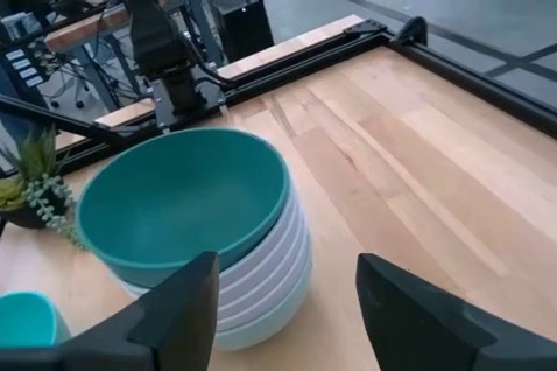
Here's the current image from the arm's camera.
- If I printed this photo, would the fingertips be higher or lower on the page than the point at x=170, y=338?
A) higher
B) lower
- A
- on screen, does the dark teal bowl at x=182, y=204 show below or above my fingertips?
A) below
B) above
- B
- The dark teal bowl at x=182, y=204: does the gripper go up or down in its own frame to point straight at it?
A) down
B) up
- A
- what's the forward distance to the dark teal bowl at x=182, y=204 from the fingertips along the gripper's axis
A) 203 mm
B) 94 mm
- A
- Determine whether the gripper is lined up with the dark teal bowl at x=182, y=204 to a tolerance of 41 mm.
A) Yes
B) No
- B
